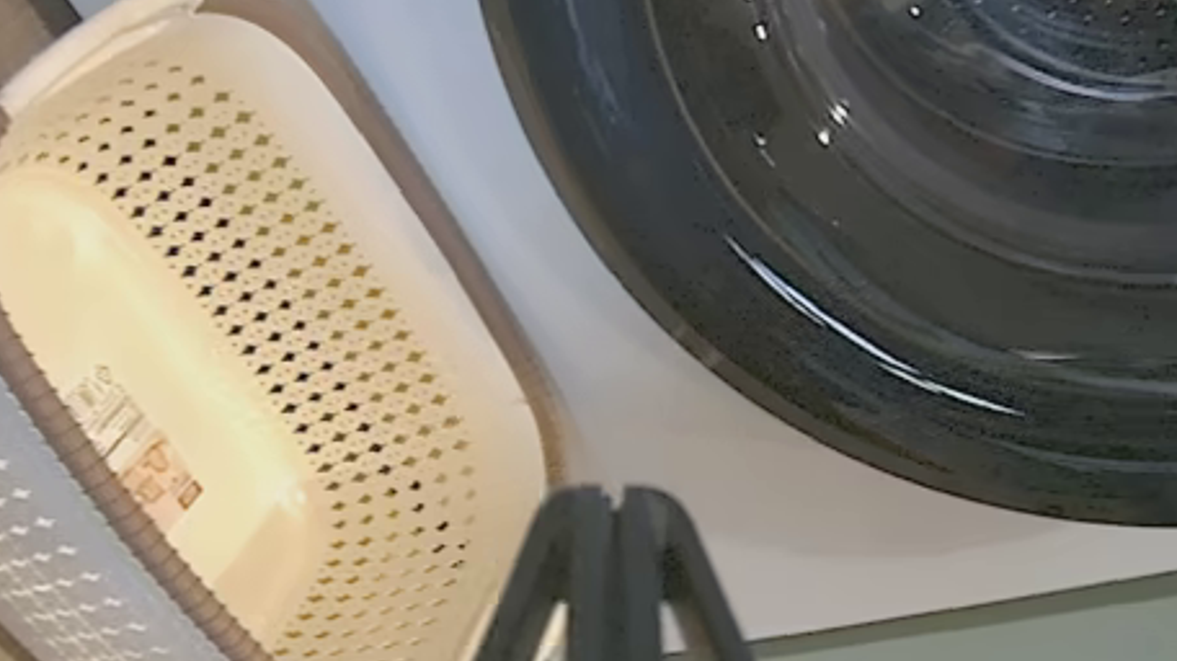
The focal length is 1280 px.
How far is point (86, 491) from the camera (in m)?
0.39
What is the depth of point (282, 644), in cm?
58.6
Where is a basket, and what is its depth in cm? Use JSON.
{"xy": [179, 380], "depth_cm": 60.4}
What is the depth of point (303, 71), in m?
0.54
